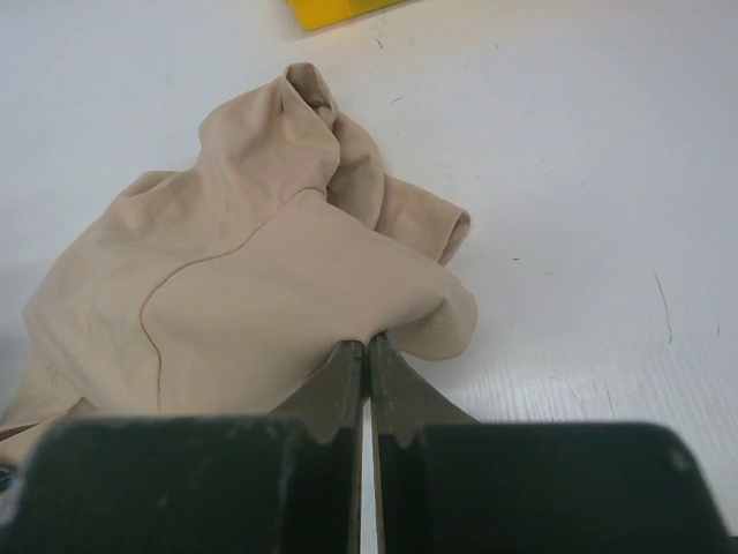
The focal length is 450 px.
Operator: I'd like the distance from the camera to the spot at (656, 357). Measure in cm.
Robot: 27.8 cm
Operator: Which has the larger depth value, the spot at (619, 95) or the spot at (703, 380)?
Robot: The spot at (619, 95)
Operator: If I'm looking through this camera, how far away is the spot at (72, 186)? Measure in cm.
Robot: 42.6 cm
Operator: How far is the spot at (72, 186) located from the spot at (671, 290)? Measure in cm.
Robot: 51.0 cm
Operator: I want to know how far the spot at (625, 181) is from the camera. Measure in cm.
Robot: 32.1 cm
Operator: depth from camera for the spot at (625, 367)
Measure in cm.
Robot: 27.9 cm
Operator: How far is the spot at (671, 290) from where the picture was taken? Measure in cm.
Robot: 28.9 cm
Operator: So how far is the spot at (703, 380) from the spot at (625, 181)? Measure in cm.
Robot: 14.3 cm
